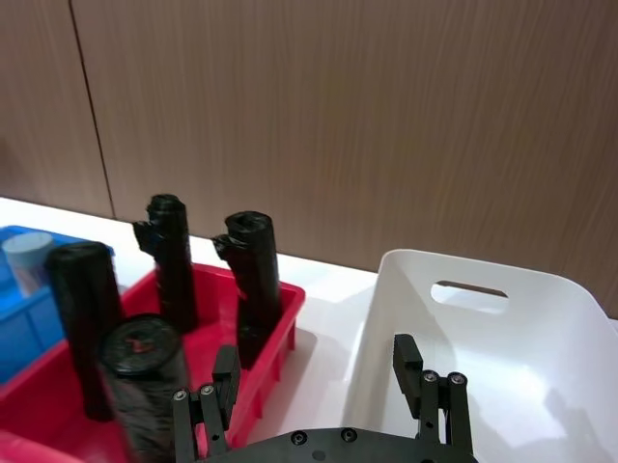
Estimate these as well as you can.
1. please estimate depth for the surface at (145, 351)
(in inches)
7.9
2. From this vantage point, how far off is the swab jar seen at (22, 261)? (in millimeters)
438
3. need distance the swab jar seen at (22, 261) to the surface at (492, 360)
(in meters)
0.547
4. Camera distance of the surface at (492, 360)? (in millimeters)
417
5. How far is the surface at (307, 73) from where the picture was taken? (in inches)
19.7
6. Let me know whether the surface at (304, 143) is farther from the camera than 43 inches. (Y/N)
N.
